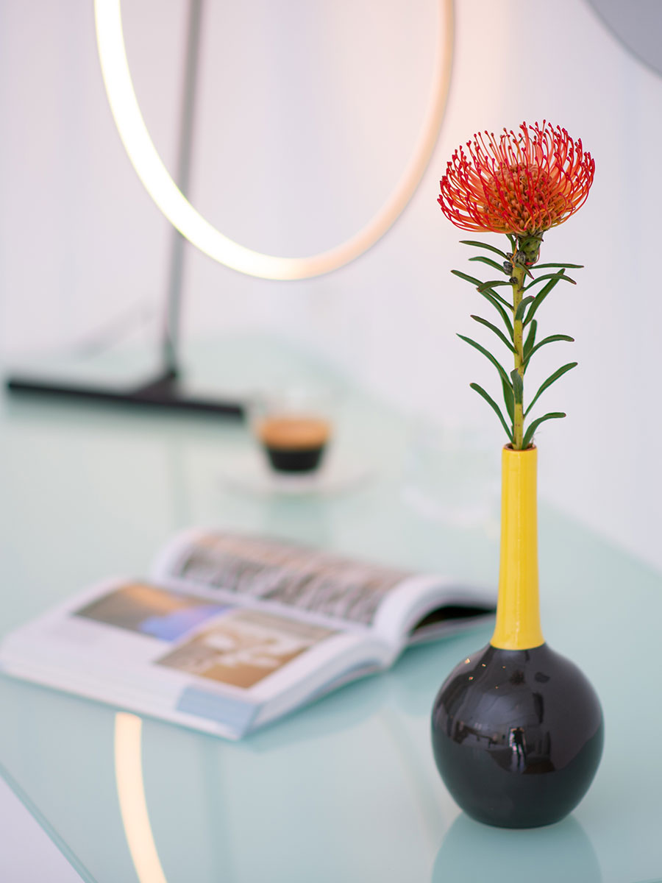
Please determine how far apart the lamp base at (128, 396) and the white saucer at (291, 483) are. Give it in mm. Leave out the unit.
310
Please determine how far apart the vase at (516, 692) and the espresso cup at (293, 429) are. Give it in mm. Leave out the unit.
596
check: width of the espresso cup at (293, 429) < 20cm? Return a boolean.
True
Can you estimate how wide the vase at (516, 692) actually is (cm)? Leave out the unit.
9.1
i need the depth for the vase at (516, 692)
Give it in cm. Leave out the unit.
99.8
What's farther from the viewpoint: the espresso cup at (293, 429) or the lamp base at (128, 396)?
lamp base
